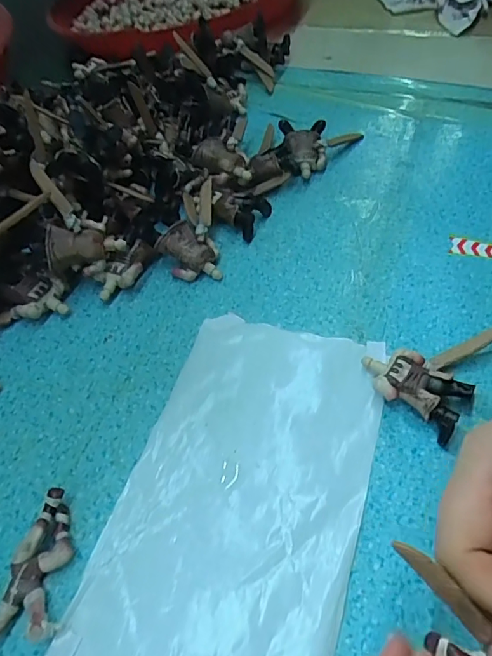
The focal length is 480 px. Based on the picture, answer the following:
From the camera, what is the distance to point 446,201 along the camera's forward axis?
354mm

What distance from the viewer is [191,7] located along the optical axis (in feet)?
1.699

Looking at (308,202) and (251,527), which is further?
(308,202)

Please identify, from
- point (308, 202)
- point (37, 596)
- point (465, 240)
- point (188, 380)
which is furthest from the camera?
point (308, 202)

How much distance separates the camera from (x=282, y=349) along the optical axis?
0.971 ft

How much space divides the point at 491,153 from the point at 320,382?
25.8 centimetres

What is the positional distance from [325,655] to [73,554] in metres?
0.124

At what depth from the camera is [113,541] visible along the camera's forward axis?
0.244 m

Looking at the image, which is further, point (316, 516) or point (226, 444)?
point (226, 444)

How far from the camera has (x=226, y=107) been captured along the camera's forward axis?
41.0 cm

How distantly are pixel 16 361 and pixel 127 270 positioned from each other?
0.089 metres

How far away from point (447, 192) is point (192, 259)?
20.3 cm

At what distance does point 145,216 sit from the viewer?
13.82 inches

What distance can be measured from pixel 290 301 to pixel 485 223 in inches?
6.25

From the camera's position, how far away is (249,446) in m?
0.264

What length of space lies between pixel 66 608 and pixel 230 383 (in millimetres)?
133

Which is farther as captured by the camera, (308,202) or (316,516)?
(308,202)

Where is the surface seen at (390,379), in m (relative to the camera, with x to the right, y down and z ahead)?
(0.080, 0.028, 0.263)

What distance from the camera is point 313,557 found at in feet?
0.757

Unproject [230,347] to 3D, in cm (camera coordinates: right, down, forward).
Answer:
(-1.0, 1.2, 30.1)

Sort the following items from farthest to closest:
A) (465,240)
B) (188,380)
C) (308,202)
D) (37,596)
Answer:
(308,202), (465,240), (188,380), (37,596)

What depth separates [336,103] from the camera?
1.423 ft

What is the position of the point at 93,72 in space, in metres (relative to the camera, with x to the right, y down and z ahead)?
(-0.139, -0.233, 0.431)
